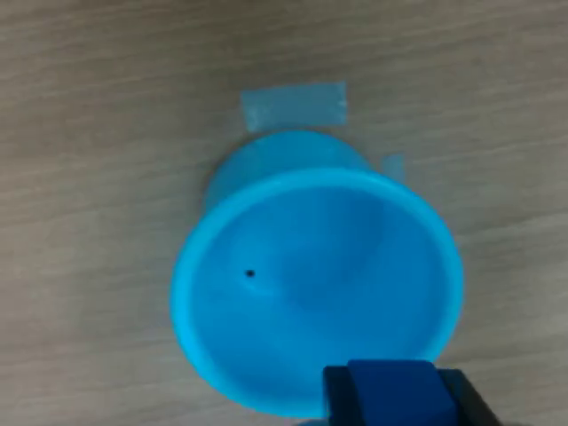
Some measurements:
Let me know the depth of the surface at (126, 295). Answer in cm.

Roughly 26.2 centimeters

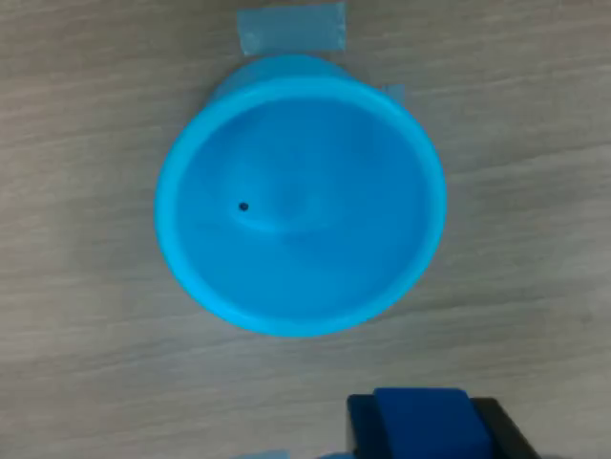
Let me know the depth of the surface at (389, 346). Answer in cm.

Roughly 32.7 centimeters

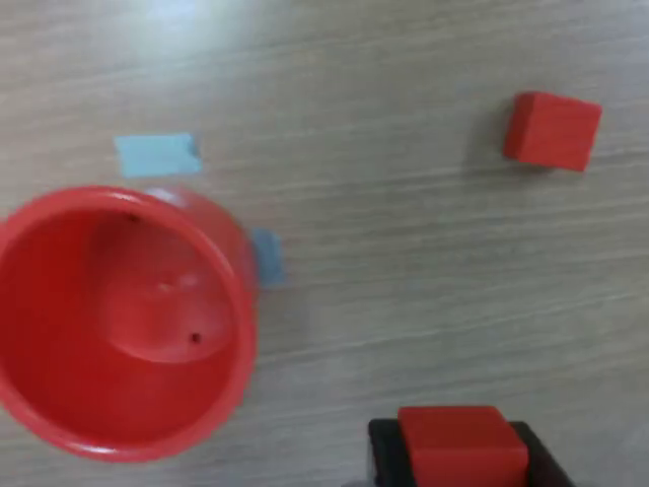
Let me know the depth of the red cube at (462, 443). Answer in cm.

Roughly 13.5 centimeters

